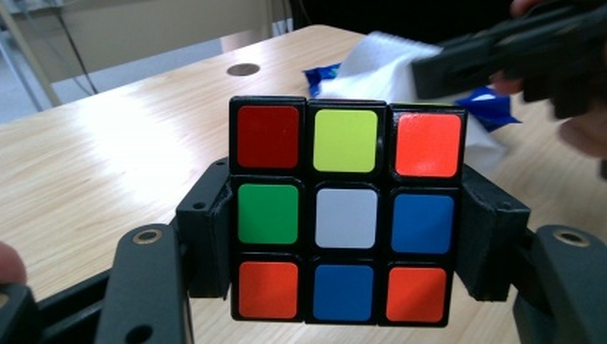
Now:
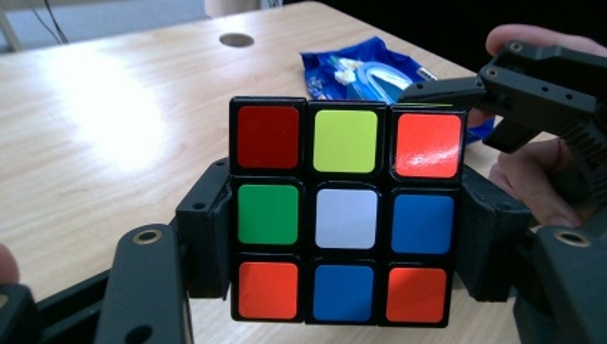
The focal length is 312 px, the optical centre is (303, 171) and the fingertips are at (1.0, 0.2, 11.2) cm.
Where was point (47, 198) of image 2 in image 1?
[67, 233]
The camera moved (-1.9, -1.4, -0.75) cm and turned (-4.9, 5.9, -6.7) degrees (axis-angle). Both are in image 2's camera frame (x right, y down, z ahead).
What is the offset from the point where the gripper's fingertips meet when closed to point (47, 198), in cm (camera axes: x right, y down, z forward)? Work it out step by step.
Same point in image 1: (67, 233)
Lens distortion: small
Without the rotation = (67, 233) rotated by (4.9, -5.9, 6.7) degrees = (10, 178)
Shift in x = 10 − 47 = -37 px
Pixels from centre = 10 − 303 = -293 px
Depth = (focal length × move right − pixels from centre × move ahead) ÷ shift = (312 × (-1.9) − (-293) × (-0.75)) ÷ (-37) = (-592.8 − 219.75) ÷ (-37) = -812.55 ÷ (-37) = 22.0 cm
Right of the camera = (x − centre x) × depth ÷ focal length = (47 − 303) × 22.0 ÷ 312 = -18.1 cm
Down from the camera = (y − centre y) × depth ÷ focal length = (198 − 171) × 22.0 ÷ 312 = 1.9 cm
Offset = (right, down, depth) − fingertips = (-18.1, 1.9, 22.0) − (1.0, 0.2, 11.2) = (-19.1, 1.7, 10.8) cm
Between the fingers? no
